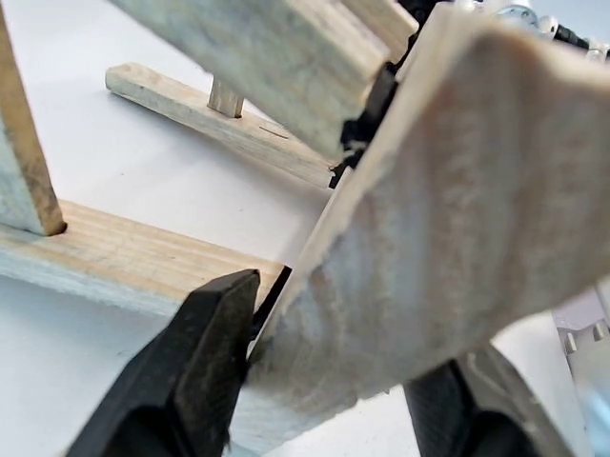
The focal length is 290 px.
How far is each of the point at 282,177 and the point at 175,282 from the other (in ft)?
0.56

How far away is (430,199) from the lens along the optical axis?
0.148 ft

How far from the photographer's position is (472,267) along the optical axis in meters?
0.05

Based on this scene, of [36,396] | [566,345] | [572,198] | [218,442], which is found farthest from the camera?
[566,345]

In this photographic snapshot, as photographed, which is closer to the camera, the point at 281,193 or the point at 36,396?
the point at 36,396

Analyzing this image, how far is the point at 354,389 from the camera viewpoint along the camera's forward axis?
0.07 meters

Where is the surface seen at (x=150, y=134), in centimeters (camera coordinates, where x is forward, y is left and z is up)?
(23.2, 13.2, 9.3)

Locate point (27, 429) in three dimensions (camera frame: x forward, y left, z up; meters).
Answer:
(0.097, 0.099, -0.062)

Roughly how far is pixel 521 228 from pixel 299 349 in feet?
0.16

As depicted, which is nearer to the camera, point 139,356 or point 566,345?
point 139,356

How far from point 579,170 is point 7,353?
173 millimetres

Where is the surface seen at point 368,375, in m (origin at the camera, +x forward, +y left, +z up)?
(0.062, -0.012, -0.027)

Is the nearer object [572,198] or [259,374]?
[572,198]

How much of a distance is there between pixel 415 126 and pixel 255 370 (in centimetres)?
6.7

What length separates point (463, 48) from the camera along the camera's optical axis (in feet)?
0.12

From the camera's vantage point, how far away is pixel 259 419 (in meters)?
0.09

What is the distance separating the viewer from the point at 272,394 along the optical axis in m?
0.08

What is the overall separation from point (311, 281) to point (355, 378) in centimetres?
2.5

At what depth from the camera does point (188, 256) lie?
11.7cm

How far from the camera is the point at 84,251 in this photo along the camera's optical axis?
10.7 cm

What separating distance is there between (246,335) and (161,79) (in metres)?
0.27

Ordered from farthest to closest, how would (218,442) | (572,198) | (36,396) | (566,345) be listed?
(566,345) > (36,396) > (218,442) > (572,198)

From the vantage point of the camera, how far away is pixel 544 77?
0.118 feet
